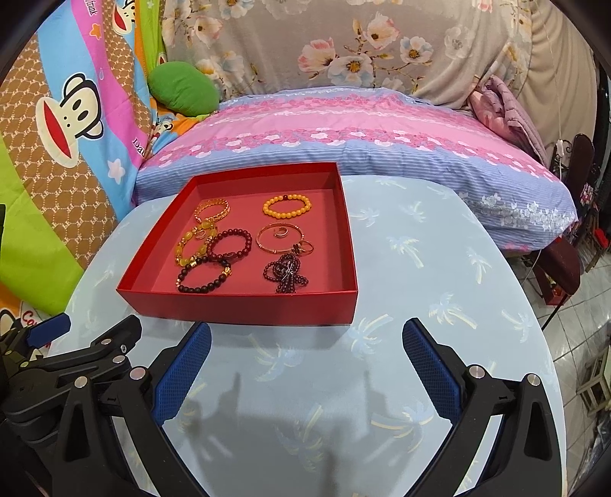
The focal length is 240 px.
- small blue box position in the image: small blue box not visible
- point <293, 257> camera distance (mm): 259
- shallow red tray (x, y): <237, 306>
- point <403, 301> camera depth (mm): 219
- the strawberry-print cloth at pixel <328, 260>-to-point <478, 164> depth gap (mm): not in the image
